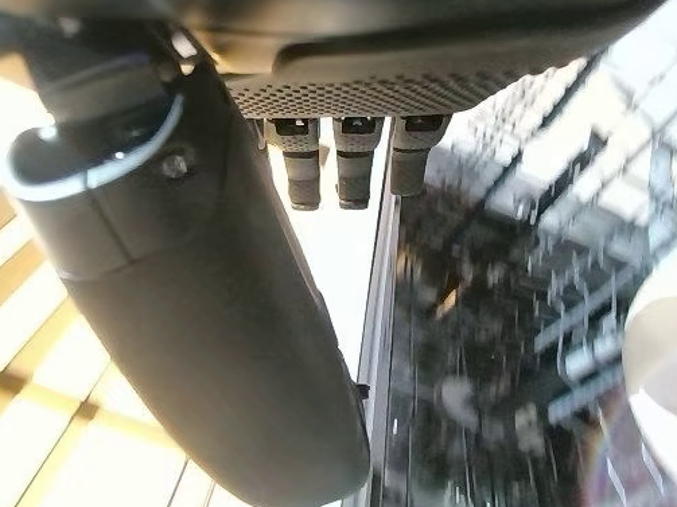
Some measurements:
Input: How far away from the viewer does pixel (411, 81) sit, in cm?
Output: 6.5
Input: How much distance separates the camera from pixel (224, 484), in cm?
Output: 6.7
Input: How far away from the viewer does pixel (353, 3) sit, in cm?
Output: 4.5
